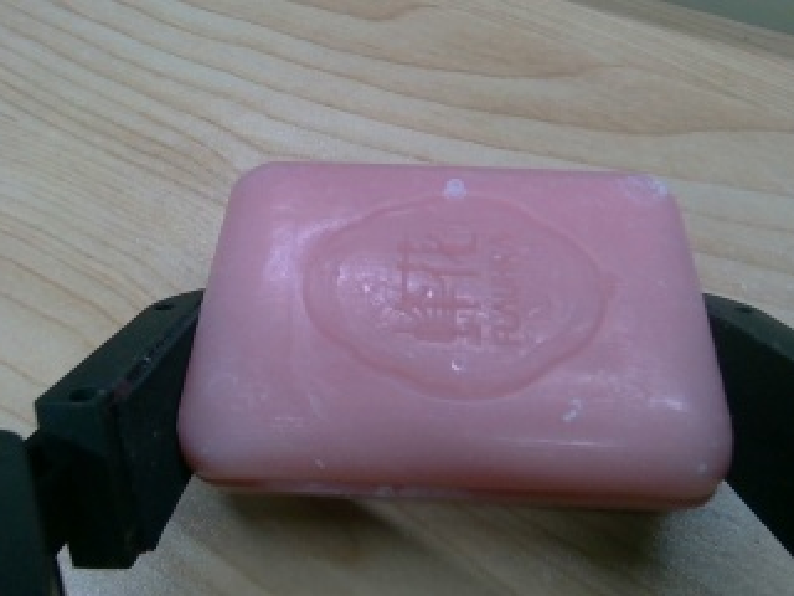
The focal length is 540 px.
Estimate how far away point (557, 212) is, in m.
0.082
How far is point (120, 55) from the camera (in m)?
0.143
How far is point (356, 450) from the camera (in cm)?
6.8
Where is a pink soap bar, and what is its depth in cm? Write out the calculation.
Pixel: (455, 346)
Edges: (201, 321), (709, 344)
Size in the image = √((709 - 201)² + (344 - 321)²) = 509 px
True size ≈ 7.1 cm
Distance = focal length × true size / size in the image = 540 × 7.1 / 509 = 7.5 cm
